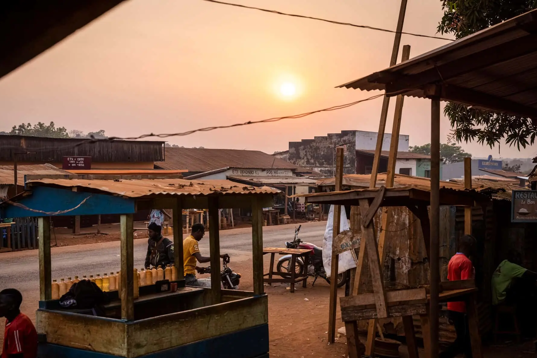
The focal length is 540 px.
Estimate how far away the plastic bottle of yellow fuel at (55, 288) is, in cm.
612.1
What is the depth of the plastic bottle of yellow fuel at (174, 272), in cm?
745.7
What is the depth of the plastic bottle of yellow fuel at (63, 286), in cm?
620.3
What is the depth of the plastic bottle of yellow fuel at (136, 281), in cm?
687.1
